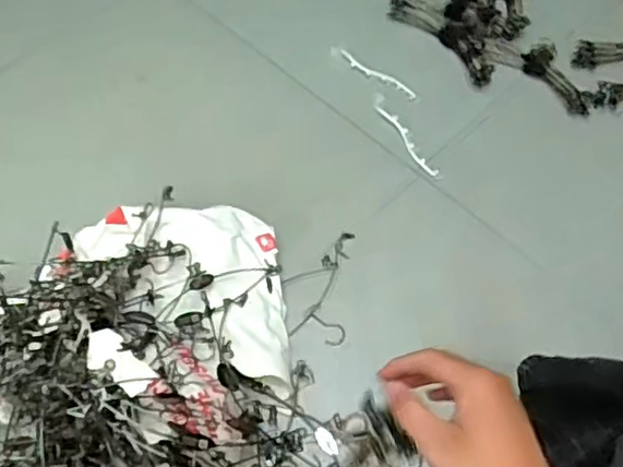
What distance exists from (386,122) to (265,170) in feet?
0.851

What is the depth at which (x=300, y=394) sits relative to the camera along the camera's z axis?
40.19 inches

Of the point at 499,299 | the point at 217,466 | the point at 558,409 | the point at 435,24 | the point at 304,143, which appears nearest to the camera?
the point at 558,409

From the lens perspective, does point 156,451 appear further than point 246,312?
No

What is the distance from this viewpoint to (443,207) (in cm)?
117.1

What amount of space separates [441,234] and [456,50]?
1.451ft

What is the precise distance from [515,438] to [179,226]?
71.9cm

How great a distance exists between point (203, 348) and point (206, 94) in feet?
1.898

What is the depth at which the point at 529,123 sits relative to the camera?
1306 millimetres

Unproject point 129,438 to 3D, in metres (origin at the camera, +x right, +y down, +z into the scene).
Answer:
(-0.218, 0.246, 0.807)

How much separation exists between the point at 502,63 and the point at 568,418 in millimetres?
865

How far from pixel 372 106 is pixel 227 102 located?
11.31 inches

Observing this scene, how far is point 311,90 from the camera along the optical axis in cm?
133.1

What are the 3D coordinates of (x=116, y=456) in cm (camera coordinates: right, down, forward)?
(-23.1, 26.4, 79.6)

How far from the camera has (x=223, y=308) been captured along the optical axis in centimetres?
100.8

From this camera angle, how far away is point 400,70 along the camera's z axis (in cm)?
134.5

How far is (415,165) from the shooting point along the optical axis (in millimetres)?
1228

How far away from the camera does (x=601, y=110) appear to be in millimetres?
1269

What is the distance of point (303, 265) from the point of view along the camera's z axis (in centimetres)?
110.4

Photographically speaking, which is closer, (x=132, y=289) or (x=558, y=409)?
(x=558, y=409)

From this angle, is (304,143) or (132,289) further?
(304,143)

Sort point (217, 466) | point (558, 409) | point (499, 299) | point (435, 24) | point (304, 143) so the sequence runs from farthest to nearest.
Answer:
1. point (435, 24)
2. point (304, 143)
3. point (499, 299)
4. point (217, 466)
5. point (558, 409)

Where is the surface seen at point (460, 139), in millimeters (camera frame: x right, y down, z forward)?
(292, -185, 1287)
